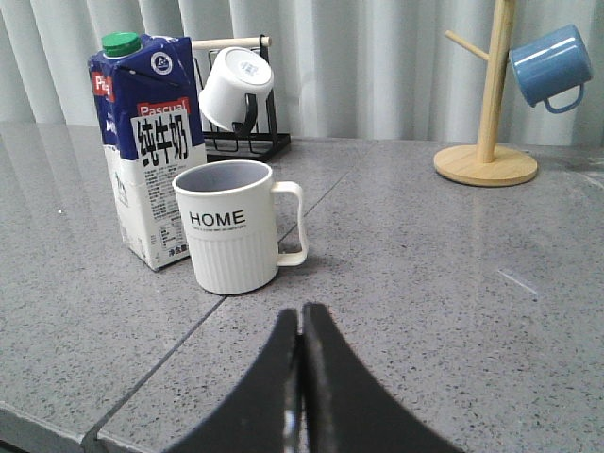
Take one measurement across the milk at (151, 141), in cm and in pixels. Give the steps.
Physical size ≈ 19.5 cm
Edges: (138, 48), (169, 265)
Apparent size = √((169 - 138)² + (265 - 48)²) = 219 px
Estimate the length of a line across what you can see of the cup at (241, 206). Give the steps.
Physical size ≈ 11.5 cm
Edges: (230, 160), (262, 286)
Apparent size = √((262 - 230)² + (286 - 160)²) = 130 px
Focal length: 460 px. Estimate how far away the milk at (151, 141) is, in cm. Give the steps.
Depth = focal length × physical size / apparent size = 460 × 19.5 / 219 = 41.0 cm
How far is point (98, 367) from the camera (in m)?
0.331
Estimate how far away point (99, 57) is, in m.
0.389
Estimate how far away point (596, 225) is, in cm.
46.6
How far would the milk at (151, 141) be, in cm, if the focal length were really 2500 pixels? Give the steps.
Depth = focal length × physical size / apparent size = 2500 × 19.5 / 219 = 222.6 cm
